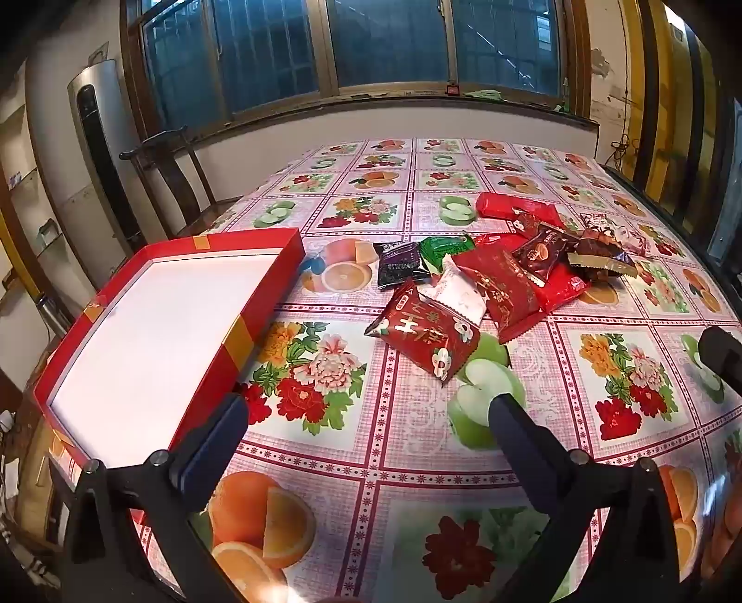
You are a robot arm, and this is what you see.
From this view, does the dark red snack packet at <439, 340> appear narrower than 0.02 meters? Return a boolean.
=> false
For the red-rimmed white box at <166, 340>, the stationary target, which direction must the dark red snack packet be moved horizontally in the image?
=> left
